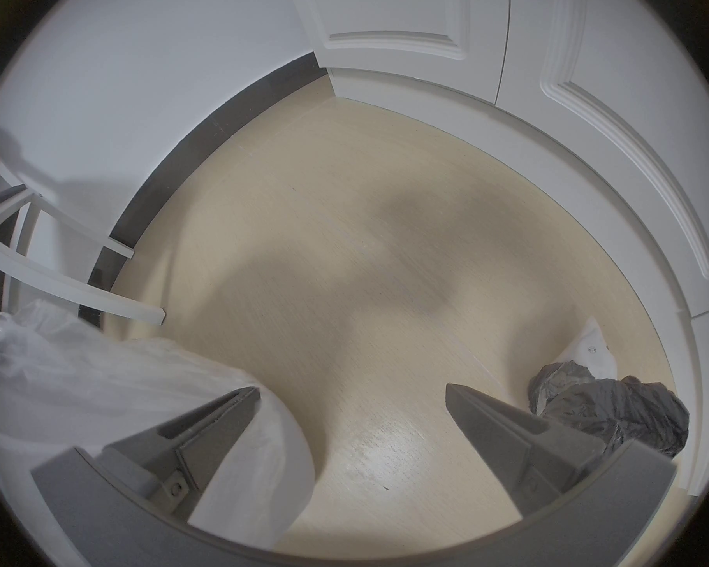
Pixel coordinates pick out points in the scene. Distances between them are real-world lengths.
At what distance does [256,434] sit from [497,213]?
42.2 centimetres

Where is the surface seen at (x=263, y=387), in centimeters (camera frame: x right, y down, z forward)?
(-11.3, 13.0, 22.0)

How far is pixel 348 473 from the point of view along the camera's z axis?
16.9cm

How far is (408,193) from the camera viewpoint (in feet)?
0.858

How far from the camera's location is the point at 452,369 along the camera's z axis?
185mm

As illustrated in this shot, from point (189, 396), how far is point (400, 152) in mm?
501

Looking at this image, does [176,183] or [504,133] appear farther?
[176,183]

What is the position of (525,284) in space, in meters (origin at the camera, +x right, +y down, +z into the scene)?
(0.200, 0.000, 0.193)

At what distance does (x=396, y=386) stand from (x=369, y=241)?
17.0cm

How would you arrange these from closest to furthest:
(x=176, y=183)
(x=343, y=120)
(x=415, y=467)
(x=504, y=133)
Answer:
(x=415, y=467)
(x=504, y=133)
(x=343, y=120)
(x=176, y=183)

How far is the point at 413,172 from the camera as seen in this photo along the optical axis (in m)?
0.271

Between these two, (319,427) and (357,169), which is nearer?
(319,427)

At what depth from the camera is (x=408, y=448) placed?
0.168 m

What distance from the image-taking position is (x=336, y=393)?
202 mm

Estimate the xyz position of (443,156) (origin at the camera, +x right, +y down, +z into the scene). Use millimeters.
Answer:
(140, -200, 272)

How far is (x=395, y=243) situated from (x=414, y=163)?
0.481ft

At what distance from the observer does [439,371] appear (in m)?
0.188

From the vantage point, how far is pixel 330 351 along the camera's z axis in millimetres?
218

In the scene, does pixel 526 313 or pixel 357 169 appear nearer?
pixel 526 313

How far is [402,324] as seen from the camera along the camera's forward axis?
0.211 metres

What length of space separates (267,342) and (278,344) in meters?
0.017

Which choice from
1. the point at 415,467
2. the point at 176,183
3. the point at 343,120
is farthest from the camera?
the point at 176,183

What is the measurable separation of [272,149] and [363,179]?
9.89 inches
